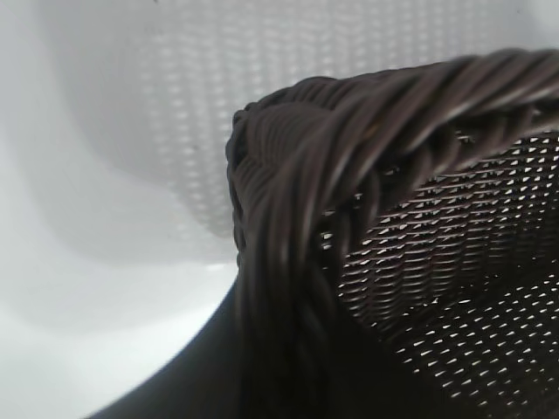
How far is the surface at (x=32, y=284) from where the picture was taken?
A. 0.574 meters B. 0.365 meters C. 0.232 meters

C

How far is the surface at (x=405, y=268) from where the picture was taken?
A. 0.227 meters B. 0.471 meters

A

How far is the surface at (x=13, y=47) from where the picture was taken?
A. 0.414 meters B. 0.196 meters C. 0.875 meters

B

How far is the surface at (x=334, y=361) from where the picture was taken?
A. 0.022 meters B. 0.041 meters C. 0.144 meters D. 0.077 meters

D

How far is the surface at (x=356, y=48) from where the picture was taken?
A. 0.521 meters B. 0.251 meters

B

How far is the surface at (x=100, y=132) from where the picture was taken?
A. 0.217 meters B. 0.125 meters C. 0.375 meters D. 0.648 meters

A

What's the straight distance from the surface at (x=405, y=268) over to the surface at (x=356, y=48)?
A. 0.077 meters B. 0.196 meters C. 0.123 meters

C

